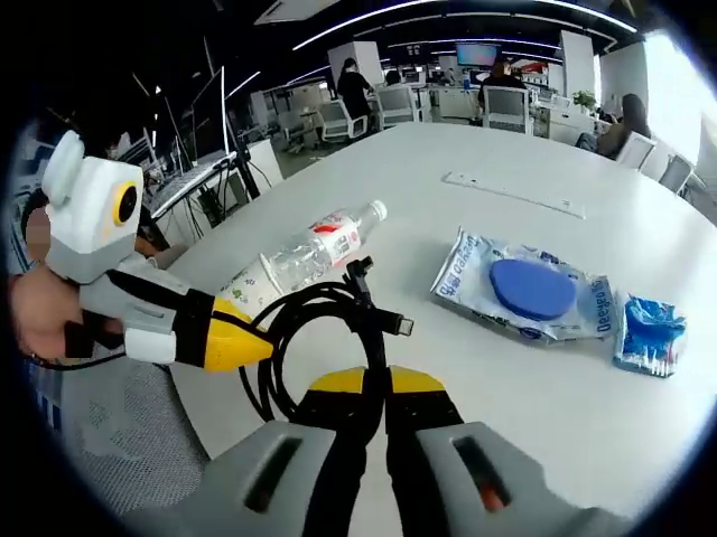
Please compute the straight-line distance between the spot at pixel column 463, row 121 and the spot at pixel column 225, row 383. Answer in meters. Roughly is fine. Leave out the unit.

5.29

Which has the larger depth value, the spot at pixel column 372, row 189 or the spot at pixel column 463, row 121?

spot at pixel column 463, row 121

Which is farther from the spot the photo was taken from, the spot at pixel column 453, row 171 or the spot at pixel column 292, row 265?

spot at pixel column 453, row 171

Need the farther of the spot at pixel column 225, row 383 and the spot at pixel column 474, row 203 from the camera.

spot at pixel column 474, row 203

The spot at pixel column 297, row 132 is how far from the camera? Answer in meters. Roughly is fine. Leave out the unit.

3.95

